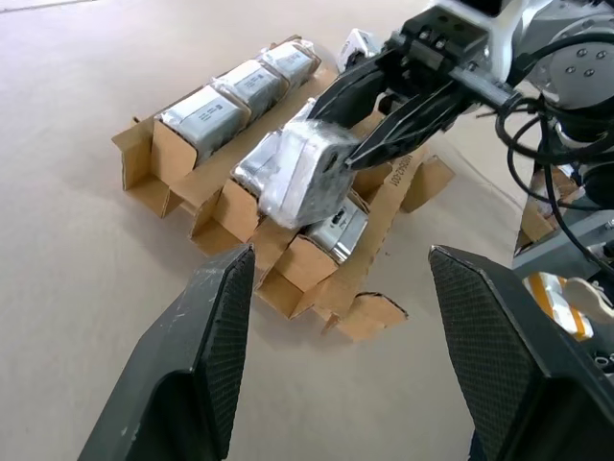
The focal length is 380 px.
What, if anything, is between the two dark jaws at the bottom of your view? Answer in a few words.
Nothing
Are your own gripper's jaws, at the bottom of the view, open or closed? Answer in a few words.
Open
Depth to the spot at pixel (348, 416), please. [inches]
7.4
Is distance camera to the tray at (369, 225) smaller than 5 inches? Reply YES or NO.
NO
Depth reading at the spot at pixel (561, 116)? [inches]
10.3
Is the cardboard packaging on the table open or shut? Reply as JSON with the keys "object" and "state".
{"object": "cardboard packaging", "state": "open"}
